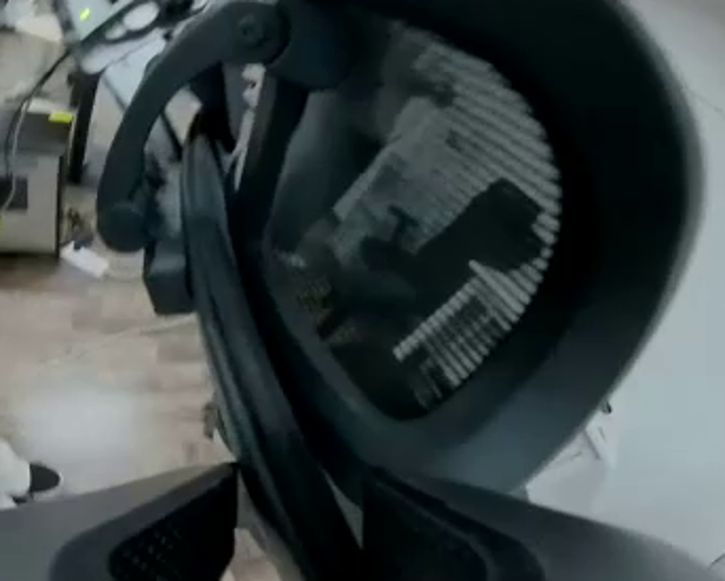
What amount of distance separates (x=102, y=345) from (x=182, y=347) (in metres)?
0.31

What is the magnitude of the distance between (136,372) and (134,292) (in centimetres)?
39.5

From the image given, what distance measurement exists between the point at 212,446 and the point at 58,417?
511mm

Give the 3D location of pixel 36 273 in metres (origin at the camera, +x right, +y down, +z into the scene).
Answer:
(-1.251, -0.087, 0.853)

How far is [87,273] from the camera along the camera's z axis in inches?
40.19

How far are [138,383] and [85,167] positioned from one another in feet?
4.68

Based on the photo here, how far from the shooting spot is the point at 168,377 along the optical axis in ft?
3.23

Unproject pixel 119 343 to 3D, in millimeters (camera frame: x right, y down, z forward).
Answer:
(-874, 188, 937)

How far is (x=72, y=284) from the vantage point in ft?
3.10

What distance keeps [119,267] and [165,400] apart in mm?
674

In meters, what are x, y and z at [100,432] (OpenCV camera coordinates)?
(-0.775, 0.429, 0.704)

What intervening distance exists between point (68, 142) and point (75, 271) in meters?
0.53

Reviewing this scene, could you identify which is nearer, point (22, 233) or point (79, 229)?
point (22, 233)

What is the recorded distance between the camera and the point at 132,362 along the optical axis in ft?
3.03

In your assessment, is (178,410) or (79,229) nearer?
(178,410)

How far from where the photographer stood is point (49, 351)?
734 mm

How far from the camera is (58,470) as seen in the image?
551 millimetres

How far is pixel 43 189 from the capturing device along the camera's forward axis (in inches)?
28.46

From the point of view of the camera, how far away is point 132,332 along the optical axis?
100.0 centimetres

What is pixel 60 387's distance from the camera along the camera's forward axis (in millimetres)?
695
